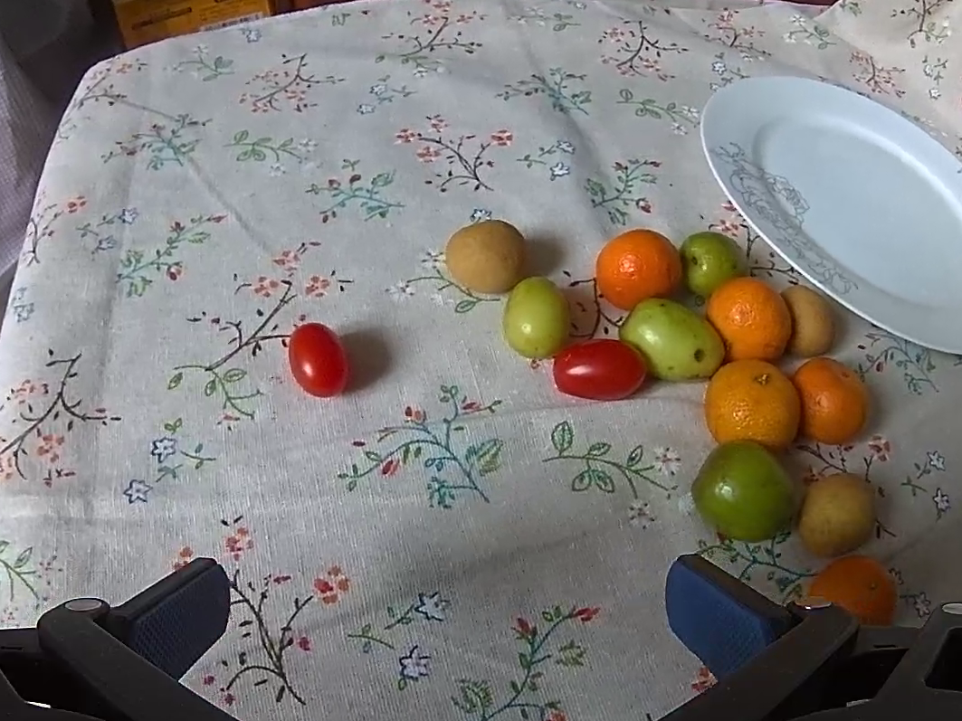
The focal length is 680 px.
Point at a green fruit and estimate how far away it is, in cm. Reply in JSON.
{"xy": [671, 336], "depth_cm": 21.8}
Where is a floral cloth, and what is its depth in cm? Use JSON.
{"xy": [450, 545], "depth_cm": 19.9}
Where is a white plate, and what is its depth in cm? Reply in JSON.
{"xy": [847, 190], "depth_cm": 29.6}
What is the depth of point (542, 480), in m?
0.212
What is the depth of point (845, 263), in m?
0.265
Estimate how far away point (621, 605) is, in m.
0.190
